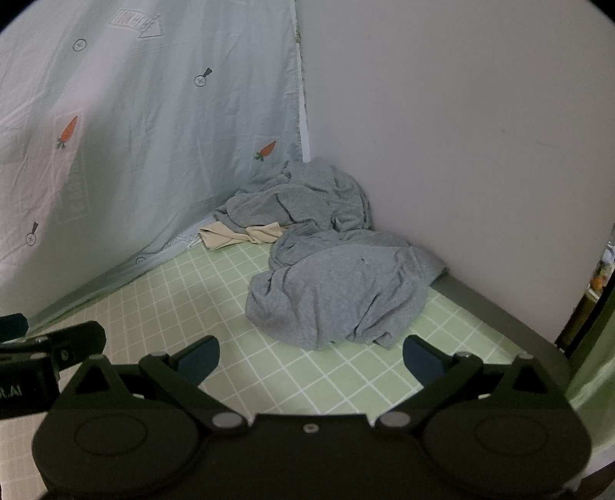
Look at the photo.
- plain white wall in view: Yep
- can see the beige cloth: Yep
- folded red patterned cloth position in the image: Folded red patterned cloth not visible
- the green checked sheet at (x=184, y=292) z-depth: 21.4 inches
- farther from lens, point (x=245, y=103) or the pale blue curtain at (x=135, y=135): Point (x=245, y=103)
